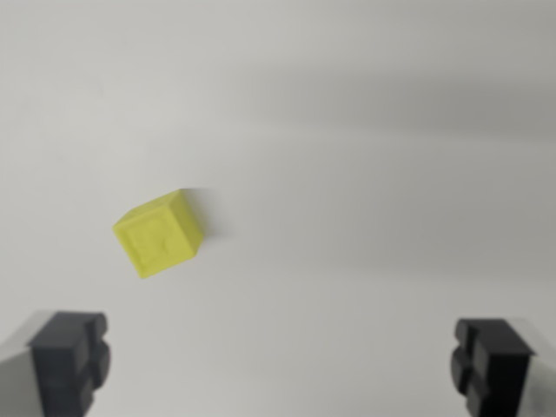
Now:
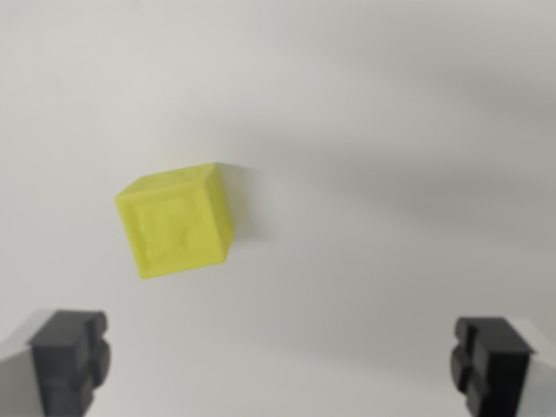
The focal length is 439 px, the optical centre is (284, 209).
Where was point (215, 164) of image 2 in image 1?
[180, 190]
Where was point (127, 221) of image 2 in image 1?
[123, 241]
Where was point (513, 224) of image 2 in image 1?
[405, 191]
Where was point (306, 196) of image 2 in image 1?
[250, 200]
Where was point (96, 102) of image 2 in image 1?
[90, 163]
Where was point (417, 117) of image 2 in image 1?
[315, 129]
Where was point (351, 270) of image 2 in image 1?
[295, 247]
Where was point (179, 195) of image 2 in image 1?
[154, 217]
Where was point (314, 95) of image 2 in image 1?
[239, 129]
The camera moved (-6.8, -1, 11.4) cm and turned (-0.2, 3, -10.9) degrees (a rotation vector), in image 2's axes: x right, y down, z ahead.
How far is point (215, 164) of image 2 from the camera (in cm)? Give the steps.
In image 1: (180, 190)
Lens distortion: small
Corrected for the turn = (180, 190) rotated by (0.2, -3, 10.9) degrees = (161, 166)
Shift in x = 161 - 215 = -54 px
Pixels from centre = 161 - 284 = -123 px
Depth = (focal length · move right - pixels from centre · move ahead) / shift = (439 · (-6.8) - (-123) · 11.4) / (-54) = (-2985.2 - (-1402.2)) / (-54) = -1583 / (-54) = 29.3 cm
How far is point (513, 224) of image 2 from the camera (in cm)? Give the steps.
In image 1: (405, 191)
Lens distortion: small
Corrected for the turn = (405, 191) rotated by (0.2, -3, 10.9) degrees = (382, 210)
Shift in x = 382 - 513 = -131 px
Pixels from centre = 382 - 284 = 98 px
Depth = (focal length · move right - pixels from centre · move ahead) / shift = (439 · (-6.8) - 98 · 11.4) / (-131) = (-2985.2 - 1117.2) / (-131) = -4102.4 / (-131) = 31.3 cm
